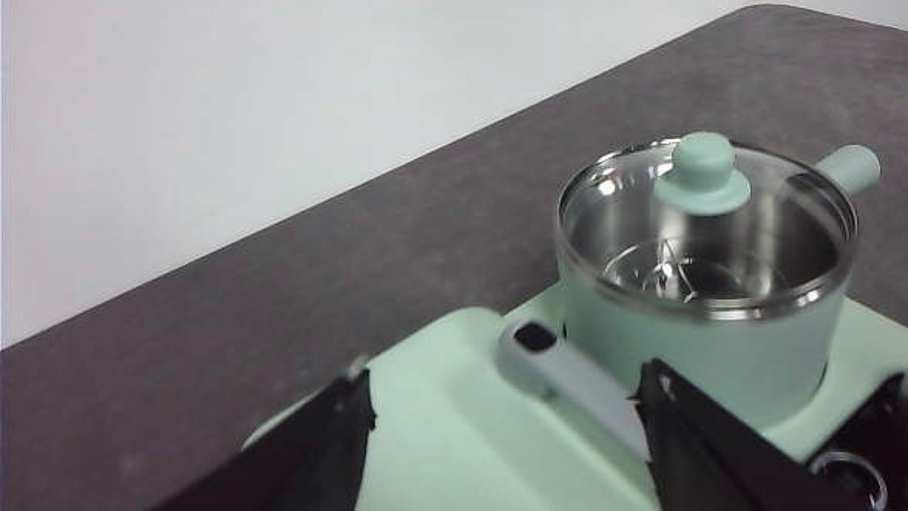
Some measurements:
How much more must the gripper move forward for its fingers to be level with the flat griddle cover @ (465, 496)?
15.7 centimeters

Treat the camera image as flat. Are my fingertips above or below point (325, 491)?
above

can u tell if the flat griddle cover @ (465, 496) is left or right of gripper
left

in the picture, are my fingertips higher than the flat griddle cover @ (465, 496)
yes

